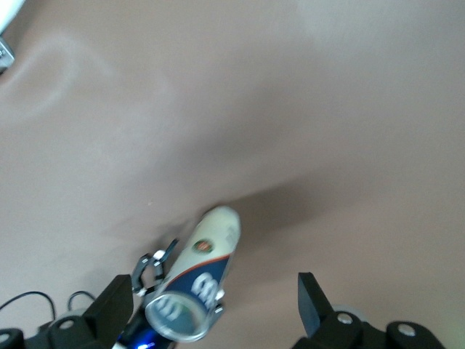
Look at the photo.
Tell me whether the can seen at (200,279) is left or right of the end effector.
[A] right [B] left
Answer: B
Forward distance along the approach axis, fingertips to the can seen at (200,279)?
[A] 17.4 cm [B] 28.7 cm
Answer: A
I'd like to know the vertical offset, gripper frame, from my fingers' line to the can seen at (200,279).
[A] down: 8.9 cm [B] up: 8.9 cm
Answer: A
